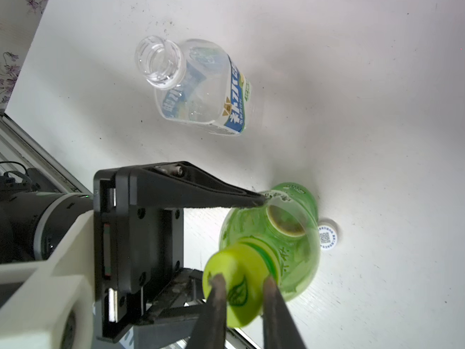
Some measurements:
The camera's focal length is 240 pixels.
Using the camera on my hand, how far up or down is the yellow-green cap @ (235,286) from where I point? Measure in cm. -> Up: 0.1 centimeters.
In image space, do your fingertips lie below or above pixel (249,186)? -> Below.
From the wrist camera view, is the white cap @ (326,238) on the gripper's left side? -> Nope.
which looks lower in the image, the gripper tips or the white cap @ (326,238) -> The gripper tips.
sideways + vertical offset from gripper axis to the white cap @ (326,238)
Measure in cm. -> Right: 10.4 centimeters, down: 12.7 centimeters.
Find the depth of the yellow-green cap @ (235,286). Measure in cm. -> Approx. 9.6 centimeters.
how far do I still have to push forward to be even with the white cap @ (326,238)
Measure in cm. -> Approx. 15.8 centimeters.
